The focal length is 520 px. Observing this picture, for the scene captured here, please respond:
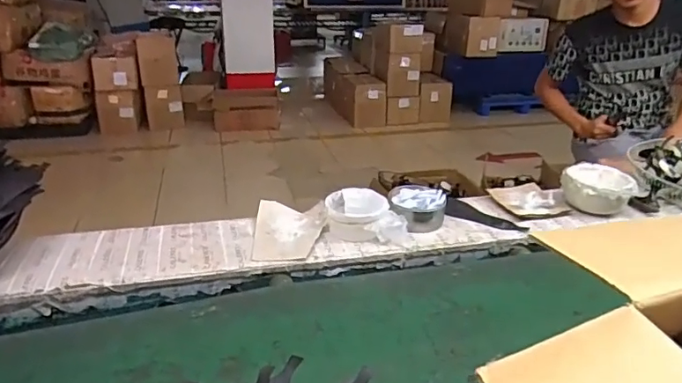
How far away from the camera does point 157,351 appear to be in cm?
75.9

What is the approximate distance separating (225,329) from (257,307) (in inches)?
2.59

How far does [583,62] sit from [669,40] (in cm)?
24.6

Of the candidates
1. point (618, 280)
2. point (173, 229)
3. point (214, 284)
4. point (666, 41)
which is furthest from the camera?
point (666, 41)

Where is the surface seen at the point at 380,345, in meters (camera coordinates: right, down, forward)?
(0.058, 0.228, 0.765)

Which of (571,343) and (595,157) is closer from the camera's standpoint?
(571,343)

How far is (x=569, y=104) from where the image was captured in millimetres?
1804

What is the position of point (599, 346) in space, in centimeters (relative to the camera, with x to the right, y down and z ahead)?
(21.0, 12.6, 42.1)

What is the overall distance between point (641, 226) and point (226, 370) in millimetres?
595

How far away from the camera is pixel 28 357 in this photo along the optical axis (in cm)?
75.9

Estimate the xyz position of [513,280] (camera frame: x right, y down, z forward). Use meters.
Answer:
(0.295, 0.152, 0.886)

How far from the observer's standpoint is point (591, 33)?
167.4 cm

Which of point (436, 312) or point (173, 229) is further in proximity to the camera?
point (173, 229)

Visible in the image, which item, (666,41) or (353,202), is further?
(666,41)

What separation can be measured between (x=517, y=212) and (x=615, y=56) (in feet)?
2.960

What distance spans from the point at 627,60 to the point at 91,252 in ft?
5.390

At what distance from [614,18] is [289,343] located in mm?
1495

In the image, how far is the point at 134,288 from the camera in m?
0.874

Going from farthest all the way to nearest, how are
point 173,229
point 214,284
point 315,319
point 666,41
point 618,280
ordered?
point 666,41 → point 173,229 → point 214,284 → point 315,319 → point 618,280

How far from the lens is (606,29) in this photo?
1646 millimetres

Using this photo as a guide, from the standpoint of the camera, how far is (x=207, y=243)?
974 mm

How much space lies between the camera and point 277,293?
86.9cm

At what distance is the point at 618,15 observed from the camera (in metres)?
1.609
